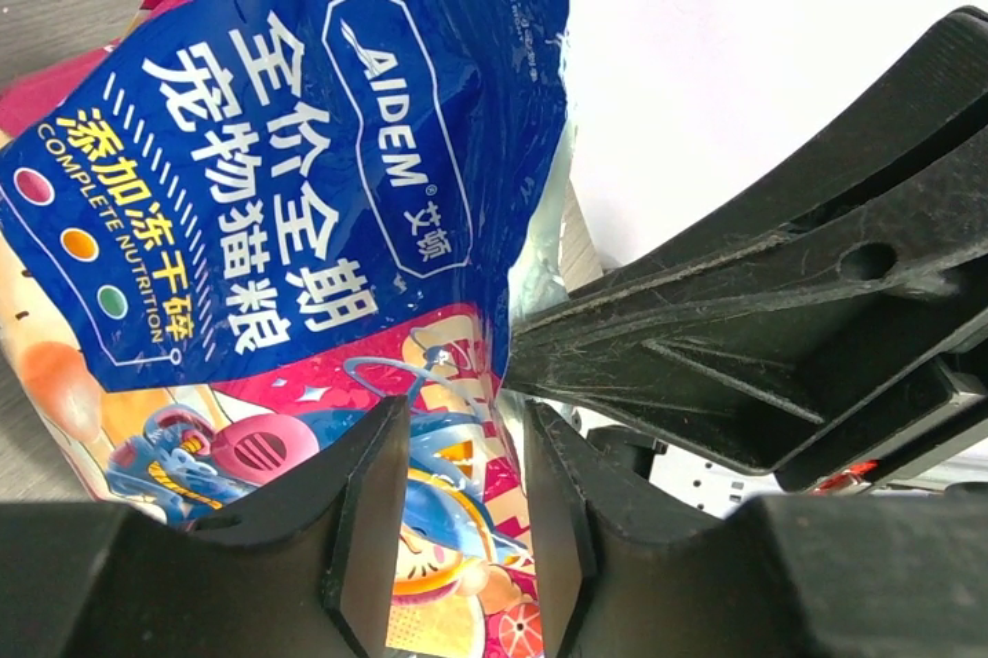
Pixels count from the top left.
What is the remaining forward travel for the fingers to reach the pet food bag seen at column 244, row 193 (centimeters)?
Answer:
4.9 cm
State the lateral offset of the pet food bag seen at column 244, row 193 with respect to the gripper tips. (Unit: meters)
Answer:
0.058 m left
